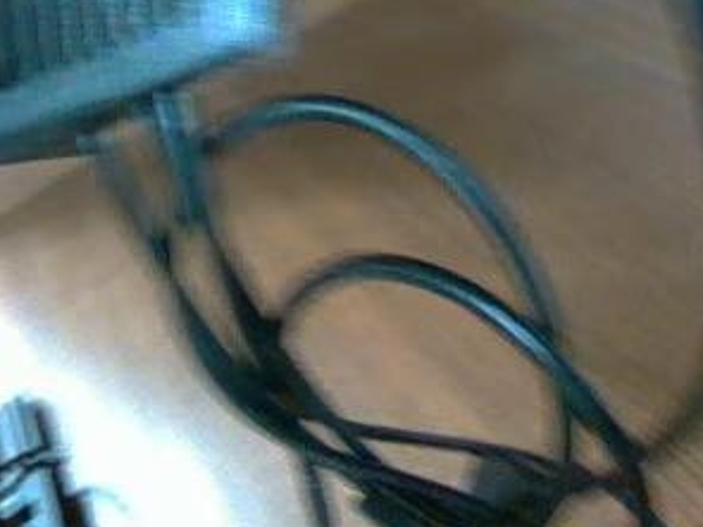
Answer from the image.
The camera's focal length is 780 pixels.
From this vantage point, how far off is the point at x=308, y=15?
(A) 581 millimeters
(B) 977 millimeters
(C) 1643 millimeters
(D) 346 millimeters
(B)
which one closer to camera, the point at x=163, y=108 or the point at x=663, y=413?
(A) the point at x=663, y=413
(B) the point at x=163, y=108
(B)
What depth would a depth sensor at the camera report for the point at x=184, y=420?
(A) 579 millimeters
(B) 2075 millimeters
(C) 1096 millimeters
(A)
If I'm looking through this camera, how far away is the point at x=84, y=318?
(A) 719 millimeters
(B) 362 millimeters
(A)
What's the distance to the point at x=418, y=110 from the camera position?
(A) 180 millimeters
(B) 768 millimeters
(C) 372 millimeters
(D) 1585 millimeters
(B)
Compute the depth of the point at x=635, y=196 in camera coordinates.
(A) 579 millimeters
(B) 912 millimeters
(C) 368 millimeters
(A)
what's the real distance the point at x=84, y=318 to the point at x=635, y=196
(A) 266 millimeters
(B) 904 millimeters
(C) 491 millimeters
(D) 145 millimeters
(C)
Please compute the straight-line distance between the point at x=308, y=15 and the point at x=418, y=110.
(A) 288 millimeters
(B) 1017 millimeters
(C) 153 millimeters
(D) 541 millimeters
(A)
